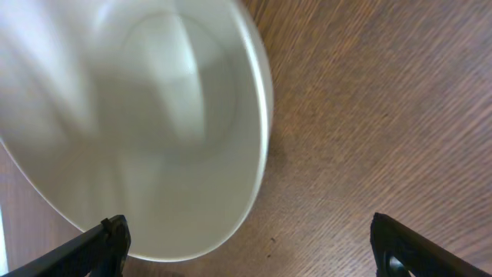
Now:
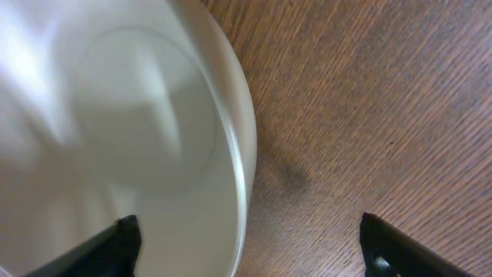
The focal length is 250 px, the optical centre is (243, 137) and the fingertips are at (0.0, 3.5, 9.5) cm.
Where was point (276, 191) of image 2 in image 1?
[285, 158]
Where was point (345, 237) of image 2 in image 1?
[344, 199]
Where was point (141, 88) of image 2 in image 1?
[175, 65]
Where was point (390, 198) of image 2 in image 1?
[383, 164]
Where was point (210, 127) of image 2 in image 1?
[232, 100]
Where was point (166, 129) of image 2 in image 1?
[194, 101]
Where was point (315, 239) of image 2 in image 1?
[318, 201]
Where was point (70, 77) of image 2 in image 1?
[113, 55]
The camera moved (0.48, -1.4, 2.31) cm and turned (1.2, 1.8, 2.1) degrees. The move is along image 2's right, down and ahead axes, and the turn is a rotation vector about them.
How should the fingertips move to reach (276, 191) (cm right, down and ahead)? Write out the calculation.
Match in image 1: (285, 158)
Lens distortion: small
Corrected for the turn = (285, 158) rotated by (-1.2, -1.8, -2.1) degrees = (278, 162)
Shift in y = 162 - 191 = -29 px
Pixels from centre = 162 - 137 = 25 px
Depth = (focal length × move down - pixels from centre × move ahead) / shift = (250 × (-1.4) - 25 × 2.31) / (-29) = (-350 - 57.75) / (-29) = -407.75 / (-29) = 14.1 cm
Right of the camera = (x - centre x) × depth / focal length = (276 - 243) × 14.1 / 250 = 1.9 cm
Down from the camera = (y - centre y) × depth / focal length = (191 - 137) × 14.1 / 250 = 3.0 cm
From the fingertips = (right, down, depth) - fingertips = (1.9, 3.0, 14.1) - (0.0, 3.5, 9.5) = (1.9, -0.5, 4.6) cm
Between the fingers? no
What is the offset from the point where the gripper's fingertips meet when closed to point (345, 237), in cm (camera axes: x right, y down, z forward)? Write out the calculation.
Match in image 1: (344, 199)
Lens distortion: small
Corrected for the turn = (344, 199) rotated by (-1.2, -1.8, -2.1) degrees = (338, 200)
Shift in y = 200 - 237 = -37 px
Pixels from centre = 200 - 137 = 63 px
Depth = (focal length × move down - pixels from centre × move ahead) / shift = (250 × (-1.4) - 63 × 2.31) / (-37) = (-350 - 145.53) / (-37) = -495.53 / (-37) = 13.4 cm
Right of the camera = (x - centre x) × depth / focal length = (345 - 243) × 13.4 / 250 = 5.5 cm
Down from the camera = (y - centre y) × depth / focal length = (237 - 137) × 13.4 / 250 = 5.4 cm
From the fingertips = (right, down, depth) - fingertips = (5.5, 5.4, 13.4) - (0.0, 3.5, 9.5) = (5.5, 1.9, 3.9) cm
Between the fingers? no
